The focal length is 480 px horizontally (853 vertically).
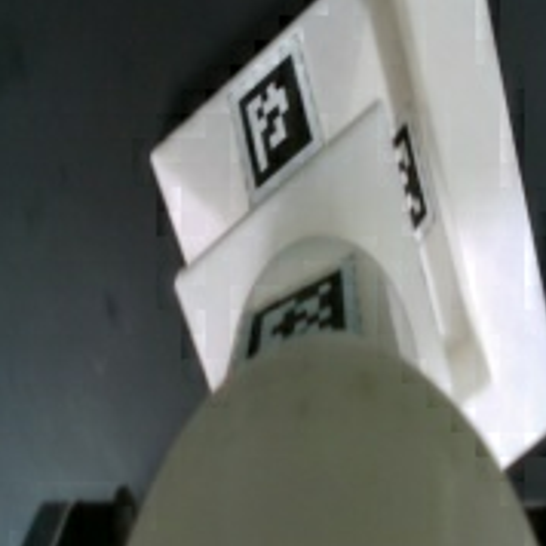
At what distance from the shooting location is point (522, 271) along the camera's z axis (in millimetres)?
155

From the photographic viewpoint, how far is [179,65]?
175 millimetres

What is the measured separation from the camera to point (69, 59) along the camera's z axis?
17.5cm

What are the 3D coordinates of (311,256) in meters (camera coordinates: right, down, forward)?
(0.009, -0.002, 0.112)

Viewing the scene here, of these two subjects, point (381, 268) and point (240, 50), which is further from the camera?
point (240, 50)

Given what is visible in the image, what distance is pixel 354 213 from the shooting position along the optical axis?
11.8 cm

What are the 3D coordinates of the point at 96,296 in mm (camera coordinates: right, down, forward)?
(-69, 5, 192)

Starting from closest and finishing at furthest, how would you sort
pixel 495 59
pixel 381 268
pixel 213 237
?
pixel 381 268, pixel 495 59, pixel 213 237

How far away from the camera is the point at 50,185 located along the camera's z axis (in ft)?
0.604

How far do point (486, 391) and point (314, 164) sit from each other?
0.284 ft

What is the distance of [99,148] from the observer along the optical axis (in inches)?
7.12

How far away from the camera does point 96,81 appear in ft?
0.579

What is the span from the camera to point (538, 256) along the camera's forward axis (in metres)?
0.184

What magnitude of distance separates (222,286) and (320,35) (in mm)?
65

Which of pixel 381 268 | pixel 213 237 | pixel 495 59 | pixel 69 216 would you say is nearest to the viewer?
pixel 381 268

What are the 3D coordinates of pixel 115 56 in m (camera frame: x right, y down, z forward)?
(-0.056, -0.043, 0.175)

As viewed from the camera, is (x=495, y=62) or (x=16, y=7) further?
(x=16, y=7)

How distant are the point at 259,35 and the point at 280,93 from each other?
19 mm

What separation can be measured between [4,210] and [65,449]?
0.195 ft

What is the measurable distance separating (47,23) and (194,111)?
53 millimetres

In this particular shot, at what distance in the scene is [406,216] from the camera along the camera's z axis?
118mm

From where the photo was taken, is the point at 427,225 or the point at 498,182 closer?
the point at 498,182

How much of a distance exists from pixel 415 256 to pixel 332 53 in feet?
0.182
